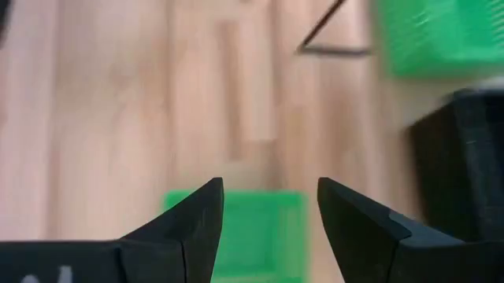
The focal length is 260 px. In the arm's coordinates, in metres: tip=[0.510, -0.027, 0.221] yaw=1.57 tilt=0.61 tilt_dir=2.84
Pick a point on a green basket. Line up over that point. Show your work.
Green basket: at (261, 252)
Going straight down, the gripper lands at: (224, 193)
Error right in the picture ≈ 0.048 m
Error up in the picture ≈ -0.071 m
Picture right, in the arm's axes = (cos(yaw), sin(yaw)) = (cos(1.57), sin(1.57)) = (0.001, 1.000)
Picture up, in the arm's axes = (-sin(yaw), cos(yaw)) = (-1.000, 0.001)
Move = error right × picture right + error up × picture up = 0.048 × (0.001, 1.000) + (-0.071) × (-1.000, 0.001) = (0.071, 0.048) m
Target = tip + move = (0.510, -0.027) + (0.071, 0.048) = (0.581, 0.021) m
Length of the move = √(0.071² + 0.048²) = 0.086 m
Lined up before moving (within 0.02 m)? 0.086 ≥ 0.02, so no
